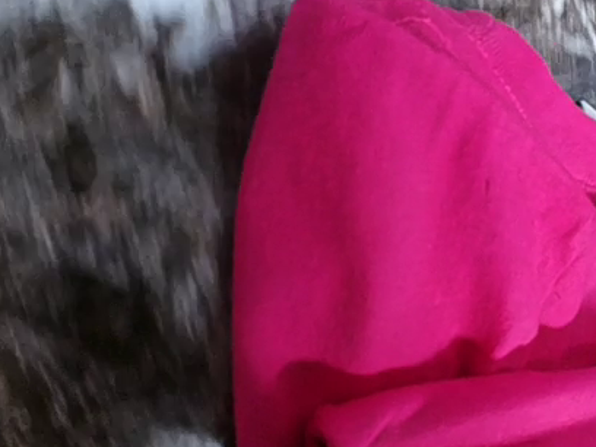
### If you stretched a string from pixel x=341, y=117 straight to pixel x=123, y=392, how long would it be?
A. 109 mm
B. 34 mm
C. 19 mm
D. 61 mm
D

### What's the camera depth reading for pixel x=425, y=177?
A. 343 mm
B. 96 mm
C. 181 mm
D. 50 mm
B

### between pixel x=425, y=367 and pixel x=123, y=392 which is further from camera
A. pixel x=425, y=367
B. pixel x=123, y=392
A

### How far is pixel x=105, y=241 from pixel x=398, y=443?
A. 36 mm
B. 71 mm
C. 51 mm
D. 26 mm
B

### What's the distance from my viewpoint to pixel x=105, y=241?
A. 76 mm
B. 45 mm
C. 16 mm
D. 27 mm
A

